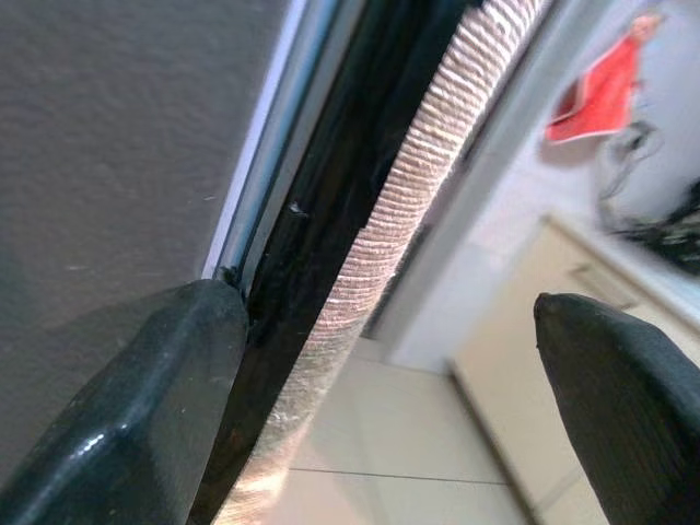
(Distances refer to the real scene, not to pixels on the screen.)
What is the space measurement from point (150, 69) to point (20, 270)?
0.162 ft

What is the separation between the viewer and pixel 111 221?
86mm

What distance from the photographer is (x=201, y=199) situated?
9.1cm

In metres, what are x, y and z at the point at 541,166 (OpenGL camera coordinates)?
(0.528, 0.264, -1.207)

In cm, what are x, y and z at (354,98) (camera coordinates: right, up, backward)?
(0.1, 2.9, -7.8)

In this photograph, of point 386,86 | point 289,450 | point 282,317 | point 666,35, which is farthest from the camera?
point 666,35

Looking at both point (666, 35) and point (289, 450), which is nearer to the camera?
point (289, 450)

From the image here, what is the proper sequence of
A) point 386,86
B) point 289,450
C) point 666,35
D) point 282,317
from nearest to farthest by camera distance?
1. point 386,86
2. point 282,317
3. point 289,450
4. point 666,35

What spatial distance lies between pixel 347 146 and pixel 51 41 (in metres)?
0.05

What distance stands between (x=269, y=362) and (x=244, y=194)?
0.04 m

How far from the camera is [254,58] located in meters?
0.08

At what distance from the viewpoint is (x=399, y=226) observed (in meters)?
0.09

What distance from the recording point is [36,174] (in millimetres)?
84

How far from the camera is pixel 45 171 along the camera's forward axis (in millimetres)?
84

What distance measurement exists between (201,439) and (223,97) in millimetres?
63

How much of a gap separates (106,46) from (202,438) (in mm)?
69

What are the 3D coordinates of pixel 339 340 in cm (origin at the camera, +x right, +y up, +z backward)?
(-0.3, -2.0, -11.2)

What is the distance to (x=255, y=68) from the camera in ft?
0.27

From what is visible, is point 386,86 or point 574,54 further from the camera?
point 574,54

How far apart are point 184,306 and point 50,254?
0.03 m

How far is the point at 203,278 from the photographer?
0.314 ft

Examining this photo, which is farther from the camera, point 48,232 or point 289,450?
point 289,450

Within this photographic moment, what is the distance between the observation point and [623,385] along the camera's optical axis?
0.07 meters
